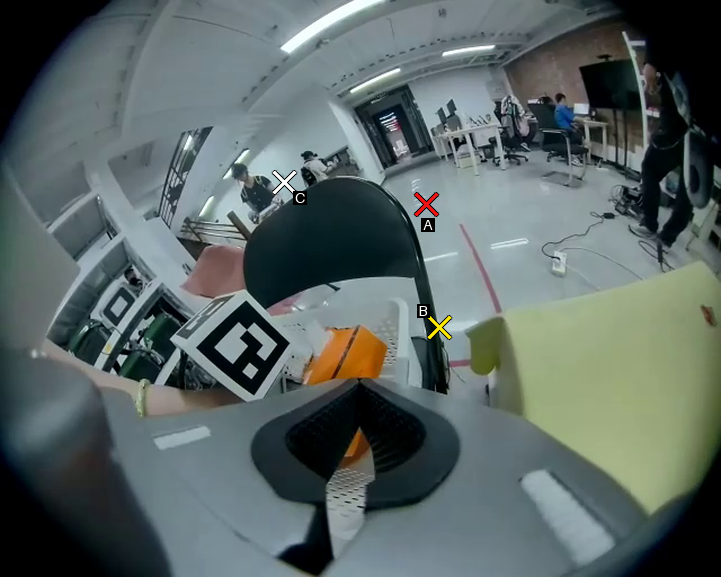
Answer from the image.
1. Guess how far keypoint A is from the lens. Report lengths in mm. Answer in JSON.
{"estimate_mm": 2035}
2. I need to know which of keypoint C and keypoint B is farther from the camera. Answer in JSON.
{"estimate": "keypoint C"}
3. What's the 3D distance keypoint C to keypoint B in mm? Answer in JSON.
{"estimate_mm": 4607}
